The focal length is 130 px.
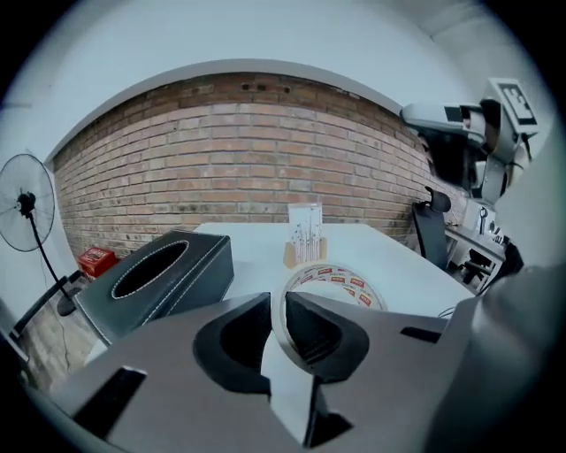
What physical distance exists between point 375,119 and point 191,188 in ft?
3.69

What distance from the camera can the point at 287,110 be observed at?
527 millimetres

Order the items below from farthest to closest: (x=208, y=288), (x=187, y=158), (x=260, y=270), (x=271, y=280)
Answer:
(x=187, y=158)
(x=260, y=270)
(x=271, y=280)
(x=208, y=288)

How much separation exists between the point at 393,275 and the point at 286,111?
2.536 feet

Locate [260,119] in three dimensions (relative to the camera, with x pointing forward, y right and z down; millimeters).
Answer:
(528, -103, -507)

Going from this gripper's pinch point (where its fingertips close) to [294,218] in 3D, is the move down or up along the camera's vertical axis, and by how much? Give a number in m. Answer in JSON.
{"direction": "up", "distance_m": 0.069}

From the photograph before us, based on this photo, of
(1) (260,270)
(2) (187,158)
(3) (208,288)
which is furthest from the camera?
(2) (187,158)

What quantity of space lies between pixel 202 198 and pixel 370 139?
1.00m

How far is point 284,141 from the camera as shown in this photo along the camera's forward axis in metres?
0.58

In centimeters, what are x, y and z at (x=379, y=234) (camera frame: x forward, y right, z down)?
(54.5, 45.7, 3.7)

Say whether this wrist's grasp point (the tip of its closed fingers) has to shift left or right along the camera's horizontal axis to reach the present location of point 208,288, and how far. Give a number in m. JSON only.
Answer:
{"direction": "left", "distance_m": 0.108}

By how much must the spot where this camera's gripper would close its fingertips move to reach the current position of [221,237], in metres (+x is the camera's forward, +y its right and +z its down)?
(0.100, -0.109, -0.035)

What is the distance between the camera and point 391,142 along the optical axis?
64.0 cm

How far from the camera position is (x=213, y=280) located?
173 millimetres

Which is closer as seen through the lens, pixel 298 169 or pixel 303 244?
pixel 303 244

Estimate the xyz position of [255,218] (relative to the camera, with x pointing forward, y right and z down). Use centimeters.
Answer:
(68.8, -14.2, -4.3)

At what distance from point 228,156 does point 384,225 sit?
1.07 m

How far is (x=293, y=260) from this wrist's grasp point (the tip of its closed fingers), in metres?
0.19

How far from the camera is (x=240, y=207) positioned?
0.66m

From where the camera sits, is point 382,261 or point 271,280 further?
point 382,261

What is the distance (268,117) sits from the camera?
529mm

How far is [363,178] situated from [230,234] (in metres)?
0.77

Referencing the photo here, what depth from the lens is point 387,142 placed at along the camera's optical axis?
638 mm

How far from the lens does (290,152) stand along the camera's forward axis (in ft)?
1.98

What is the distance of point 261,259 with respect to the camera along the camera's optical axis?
1.096ft

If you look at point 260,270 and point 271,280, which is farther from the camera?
point 260,270

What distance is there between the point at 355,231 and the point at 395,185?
0.57m
